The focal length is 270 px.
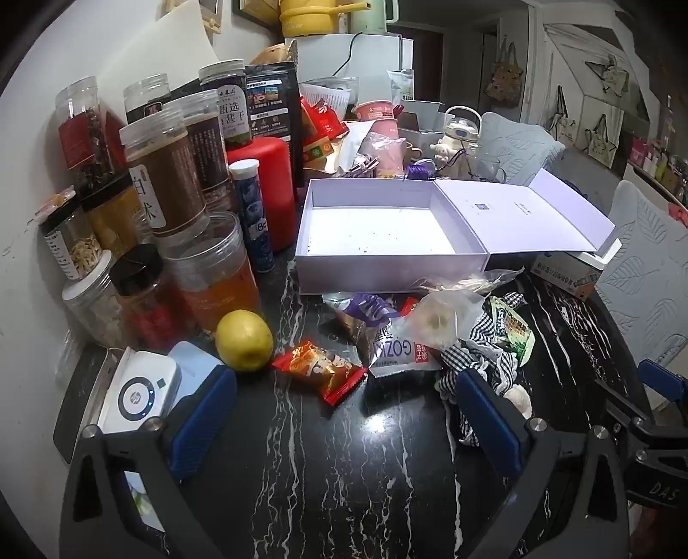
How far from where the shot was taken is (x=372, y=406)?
0.21m

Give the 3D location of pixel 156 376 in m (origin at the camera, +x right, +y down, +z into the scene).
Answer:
(-0.158, 0.073, 0.175)

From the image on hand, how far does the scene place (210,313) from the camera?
0.768ft

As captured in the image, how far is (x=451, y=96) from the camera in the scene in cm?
264.2

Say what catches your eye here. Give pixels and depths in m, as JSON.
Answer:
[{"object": "desk", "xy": [344, 451], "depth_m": 0.187}]

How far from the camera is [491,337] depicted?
0.21 meters

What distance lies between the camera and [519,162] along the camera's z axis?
59.5 centimetres

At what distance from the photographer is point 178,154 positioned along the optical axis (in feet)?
0.52

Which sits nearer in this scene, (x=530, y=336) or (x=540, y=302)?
(x=530, y=336)

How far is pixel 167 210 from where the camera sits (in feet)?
0.58

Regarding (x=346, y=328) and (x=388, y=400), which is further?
(x=346, y=328)

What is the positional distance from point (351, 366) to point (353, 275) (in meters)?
0.11

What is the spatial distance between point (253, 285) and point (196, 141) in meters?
0.16

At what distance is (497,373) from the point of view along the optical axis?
0.537 ft

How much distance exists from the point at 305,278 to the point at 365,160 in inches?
11.03

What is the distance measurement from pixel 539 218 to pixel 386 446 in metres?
0.39

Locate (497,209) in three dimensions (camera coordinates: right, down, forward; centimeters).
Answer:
(23.6, -12.4, 33.9)
